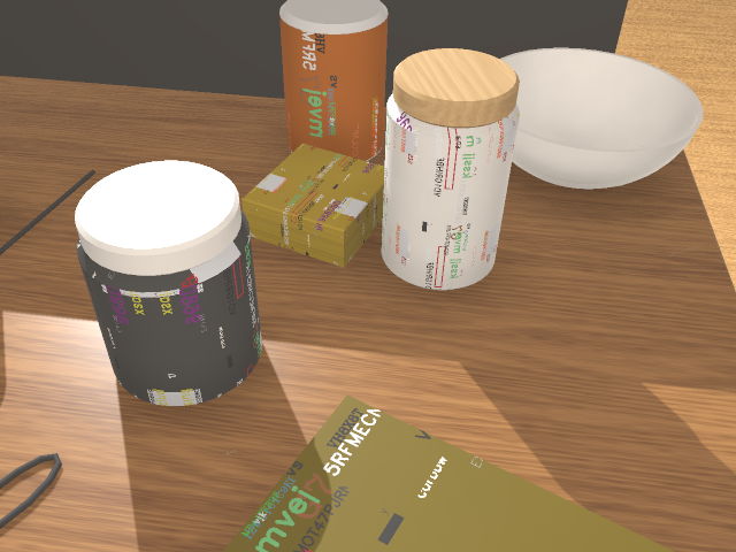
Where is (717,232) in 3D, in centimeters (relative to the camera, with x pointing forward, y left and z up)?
(180.9, -86.4, 10.7)

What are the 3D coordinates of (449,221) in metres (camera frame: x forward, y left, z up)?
(0.403, -0.045, 0.030)

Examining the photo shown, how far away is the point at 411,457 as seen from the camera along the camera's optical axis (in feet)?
1.050

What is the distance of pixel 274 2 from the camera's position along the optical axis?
3.053 feet

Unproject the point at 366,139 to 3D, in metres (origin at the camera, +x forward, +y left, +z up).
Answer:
(0.534, 0.001, 0.100)

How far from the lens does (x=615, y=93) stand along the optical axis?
22.82 inches

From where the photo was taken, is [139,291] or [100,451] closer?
[139,291]

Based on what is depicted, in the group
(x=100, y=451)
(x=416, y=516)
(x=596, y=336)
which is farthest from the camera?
(x=596, y=336)

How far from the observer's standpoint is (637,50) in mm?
2622

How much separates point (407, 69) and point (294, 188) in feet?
0.397

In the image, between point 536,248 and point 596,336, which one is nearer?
point 596,336

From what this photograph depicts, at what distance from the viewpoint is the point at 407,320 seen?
42.5 cm

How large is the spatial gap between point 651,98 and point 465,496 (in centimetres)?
38.6

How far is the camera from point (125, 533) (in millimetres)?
321

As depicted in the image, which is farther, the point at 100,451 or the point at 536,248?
the point at 536,248

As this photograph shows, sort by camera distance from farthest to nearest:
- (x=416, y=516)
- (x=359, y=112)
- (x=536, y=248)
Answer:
(x=359, y=112)
(x=536, y=248)
(x=416, y=516)

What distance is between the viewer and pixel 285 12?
489mm

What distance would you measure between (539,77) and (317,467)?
39.6 cm

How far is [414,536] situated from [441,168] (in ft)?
0.606

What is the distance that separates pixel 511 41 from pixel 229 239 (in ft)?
2.294

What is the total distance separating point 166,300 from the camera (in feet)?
1.051

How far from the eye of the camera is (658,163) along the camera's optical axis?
0.484 meters

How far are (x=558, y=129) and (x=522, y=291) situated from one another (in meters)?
0.197
